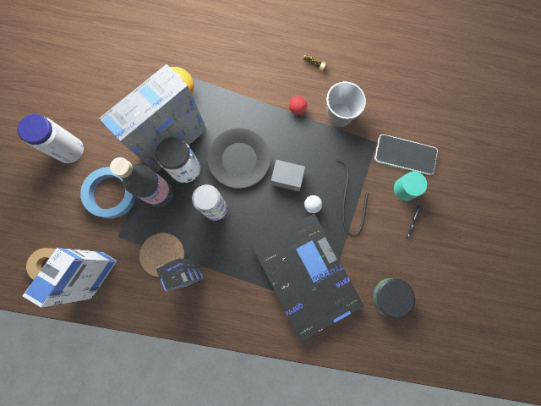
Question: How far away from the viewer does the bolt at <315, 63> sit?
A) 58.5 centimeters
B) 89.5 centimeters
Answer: B) 89.5 centimeters

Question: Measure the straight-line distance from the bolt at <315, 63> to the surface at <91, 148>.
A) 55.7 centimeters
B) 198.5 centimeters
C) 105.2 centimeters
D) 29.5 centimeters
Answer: A) 55.7 centimeters

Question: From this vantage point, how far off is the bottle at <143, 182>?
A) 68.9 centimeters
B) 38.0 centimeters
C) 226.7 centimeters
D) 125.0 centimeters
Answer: A) 68.9 centimeters

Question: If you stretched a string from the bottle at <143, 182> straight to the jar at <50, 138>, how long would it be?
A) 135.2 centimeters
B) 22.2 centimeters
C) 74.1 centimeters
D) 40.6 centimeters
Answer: B) 22.2 centimeters

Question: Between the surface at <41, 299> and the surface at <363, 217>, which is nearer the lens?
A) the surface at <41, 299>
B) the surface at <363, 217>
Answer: A) the surface at <41, 299>

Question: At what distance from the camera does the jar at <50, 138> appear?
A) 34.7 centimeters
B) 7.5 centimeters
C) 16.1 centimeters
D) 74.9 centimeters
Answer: D) 74.9 centimeters

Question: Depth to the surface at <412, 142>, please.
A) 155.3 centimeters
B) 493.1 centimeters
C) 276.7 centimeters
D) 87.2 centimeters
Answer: D) 87.2 centimeters

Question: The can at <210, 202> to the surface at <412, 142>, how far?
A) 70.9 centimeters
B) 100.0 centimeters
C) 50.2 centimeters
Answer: C) 50.2 centimeters

